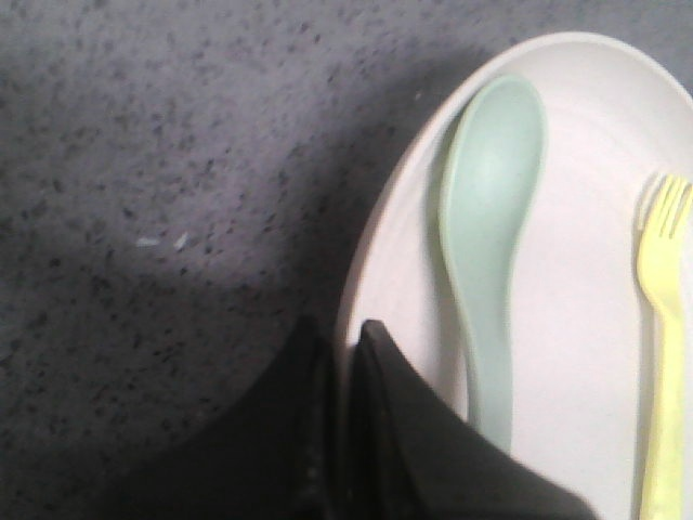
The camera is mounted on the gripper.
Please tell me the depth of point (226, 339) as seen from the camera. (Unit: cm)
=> 14.0
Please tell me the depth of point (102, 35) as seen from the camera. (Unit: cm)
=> 12.9
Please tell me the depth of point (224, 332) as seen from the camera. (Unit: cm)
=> 14.0
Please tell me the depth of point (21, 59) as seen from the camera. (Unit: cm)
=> 11.9
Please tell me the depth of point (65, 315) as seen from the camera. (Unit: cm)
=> 11.9
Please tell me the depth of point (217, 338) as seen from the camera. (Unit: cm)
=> 13.8
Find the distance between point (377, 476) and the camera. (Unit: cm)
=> 8.0
